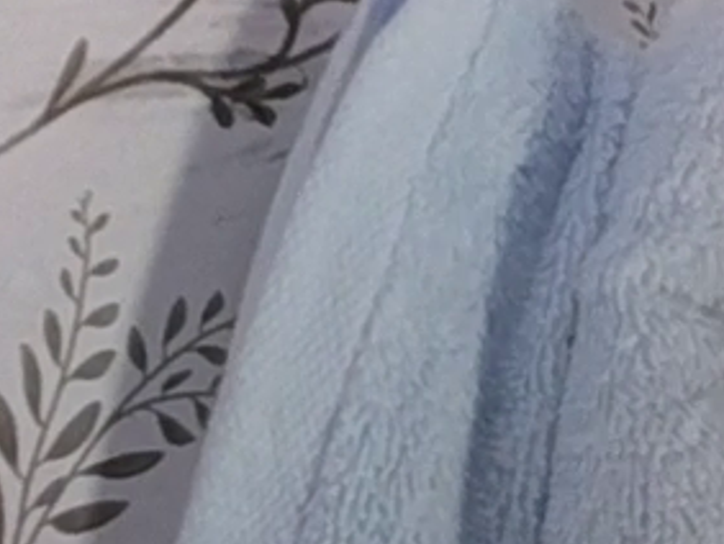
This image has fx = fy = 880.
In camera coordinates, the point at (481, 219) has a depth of 4.4 in.
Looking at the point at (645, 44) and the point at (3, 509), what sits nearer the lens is the point at (3, 509).
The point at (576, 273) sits 4.4 in from the camera.
